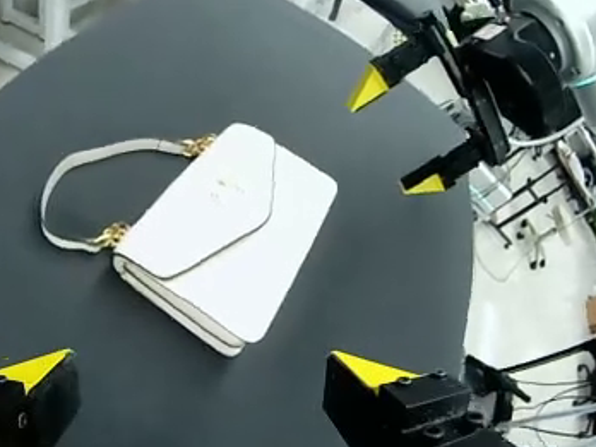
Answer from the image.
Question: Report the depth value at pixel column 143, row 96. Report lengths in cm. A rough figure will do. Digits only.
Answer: 40

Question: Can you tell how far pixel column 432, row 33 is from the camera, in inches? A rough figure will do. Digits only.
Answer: 10

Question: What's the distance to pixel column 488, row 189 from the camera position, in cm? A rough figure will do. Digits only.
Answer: 219

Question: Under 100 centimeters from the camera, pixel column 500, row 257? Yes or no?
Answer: no

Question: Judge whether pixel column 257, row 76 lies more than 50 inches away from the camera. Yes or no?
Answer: no

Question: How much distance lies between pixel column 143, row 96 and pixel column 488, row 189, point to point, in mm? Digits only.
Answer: 2325

